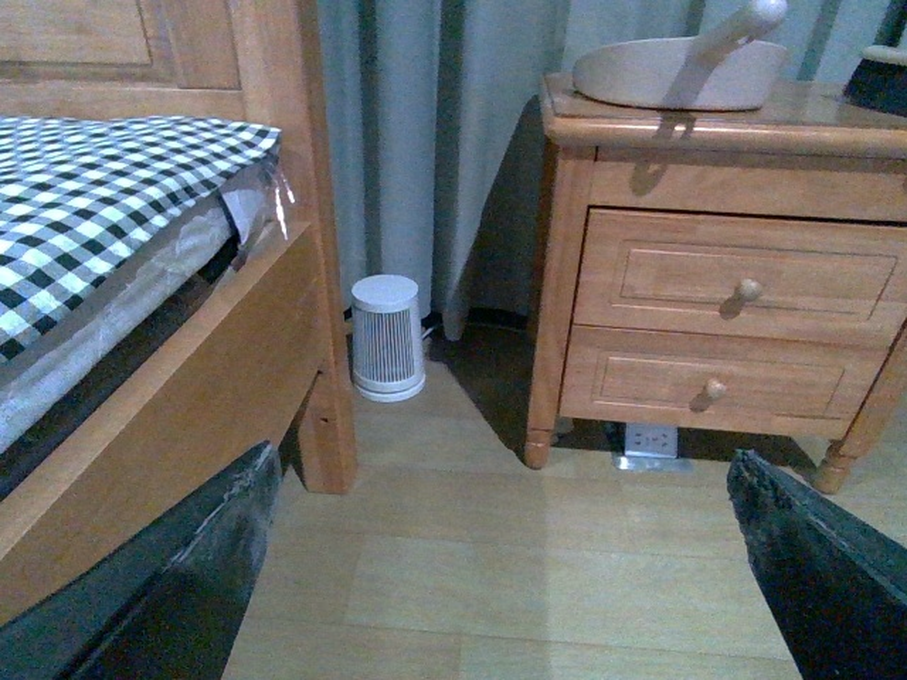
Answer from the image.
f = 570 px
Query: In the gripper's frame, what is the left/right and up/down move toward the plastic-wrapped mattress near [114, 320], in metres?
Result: 0.199 metres to the left, 0.077 metres down
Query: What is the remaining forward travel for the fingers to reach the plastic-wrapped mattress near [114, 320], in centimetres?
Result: About 20.0 centimetres
